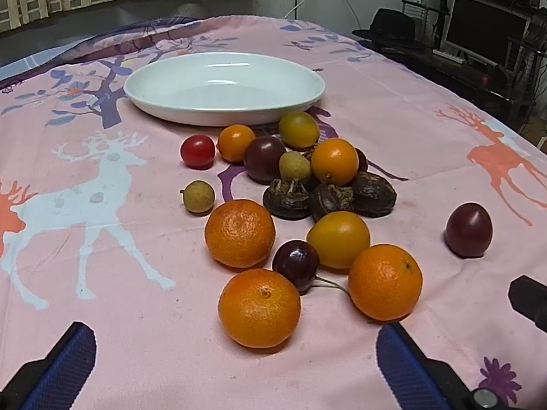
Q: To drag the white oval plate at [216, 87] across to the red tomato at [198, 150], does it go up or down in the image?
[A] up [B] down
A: [B]
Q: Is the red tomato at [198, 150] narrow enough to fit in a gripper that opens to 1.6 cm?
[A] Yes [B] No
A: [B]
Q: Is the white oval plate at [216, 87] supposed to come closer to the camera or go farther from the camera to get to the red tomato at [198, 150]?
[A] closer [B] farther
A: [A]
